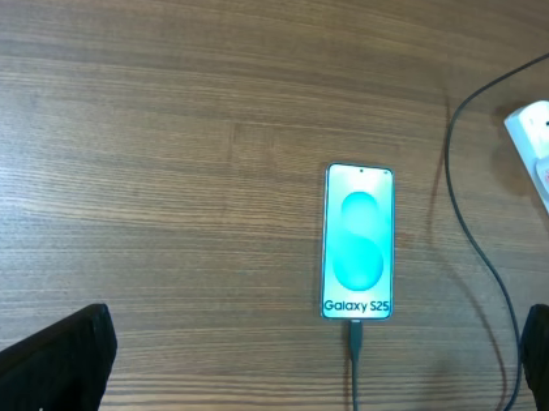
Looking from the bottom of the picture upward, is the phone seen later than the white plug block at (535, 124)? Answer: No
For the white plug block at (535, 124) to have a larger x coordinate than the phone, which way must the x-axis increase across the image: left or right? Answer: Right
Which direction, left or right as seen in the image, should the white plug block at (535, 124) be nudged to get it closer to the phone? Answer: Left
